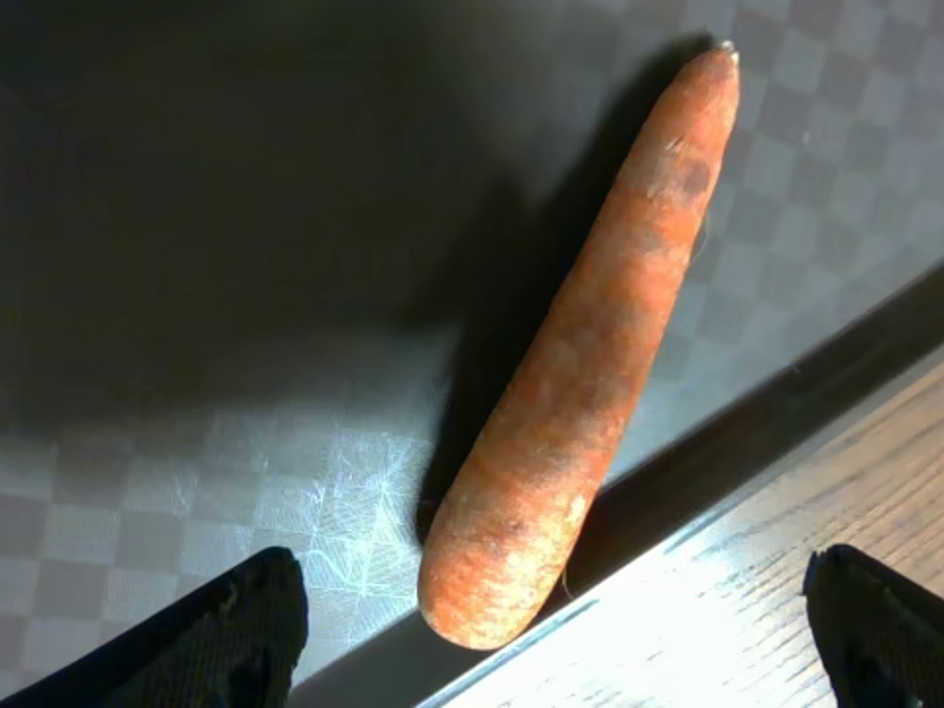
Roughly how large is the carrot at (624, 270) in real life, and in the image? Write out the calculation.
Actual size ≈ 13.2 cm
Endpoints: (454, 640), (728, 45)
Size in the image = √((728 − 454)² + (640 − 45)²) = 655 px
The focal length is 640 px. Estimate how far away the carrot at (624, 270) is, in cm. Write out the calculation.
Distance = focal length × actual size / size in the image = 640 × 13.2 / 655 = 12.9 cm
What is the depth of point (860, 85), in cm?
15.2
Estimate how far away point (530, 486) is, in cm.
12.1
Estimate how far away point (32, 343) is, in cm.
11.8
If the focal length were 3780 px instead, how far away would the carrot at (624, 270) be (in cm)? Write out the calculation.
Distance = focal length × actual size / size in the image = 3780 × 13.2 / 655 = 76.2 cm
